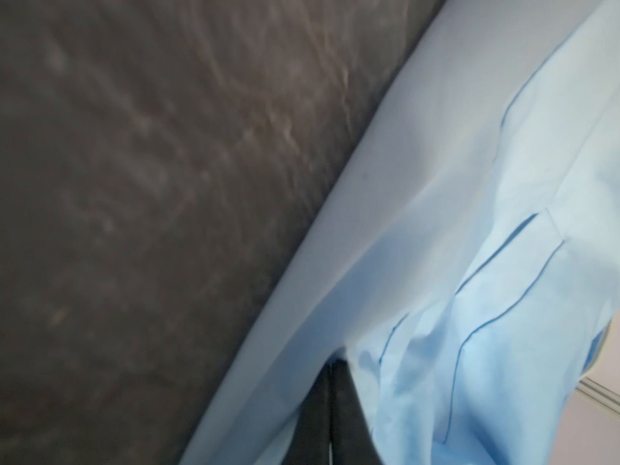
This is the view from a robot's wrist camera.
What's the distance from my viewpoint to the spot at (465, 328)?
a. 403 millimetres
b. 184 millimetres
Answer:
b
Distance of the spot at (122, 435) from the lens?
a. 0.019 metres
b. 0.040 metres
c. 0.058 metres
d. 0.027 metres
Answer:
c
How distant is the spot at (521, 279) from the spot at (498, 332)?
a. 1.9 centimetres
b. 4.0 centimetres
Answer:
b
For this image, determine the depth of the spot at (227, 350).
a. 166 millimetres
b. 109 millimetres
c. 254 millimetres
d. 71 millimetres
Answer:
d
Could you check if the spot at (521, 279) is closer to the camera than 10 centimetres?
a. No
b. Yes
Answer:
a
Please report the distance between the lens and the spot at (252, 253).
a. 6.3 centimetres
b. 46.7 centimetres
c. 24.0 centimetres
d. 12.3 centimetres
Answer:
a
